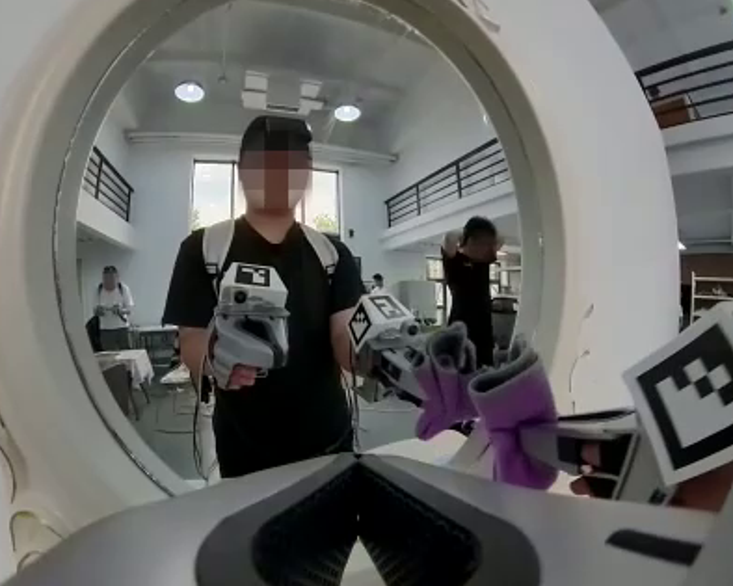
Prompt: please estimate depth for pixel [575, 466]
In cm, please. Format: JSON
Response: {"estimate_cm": 14.1}

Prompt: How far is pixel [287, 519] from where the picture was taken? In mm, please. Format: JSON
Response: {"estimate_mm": 60}

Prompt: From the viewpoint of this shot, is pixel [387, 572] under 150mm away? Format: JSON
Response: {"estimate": true}

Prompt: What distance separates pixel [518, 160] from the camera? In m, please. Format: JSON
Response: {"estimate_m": 0.314}

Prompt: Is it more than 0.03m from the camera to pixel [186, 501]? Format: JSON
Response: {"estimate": true}

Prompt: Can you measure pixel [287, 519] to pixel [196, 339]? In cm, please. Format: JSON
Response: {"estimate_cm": 63.2}

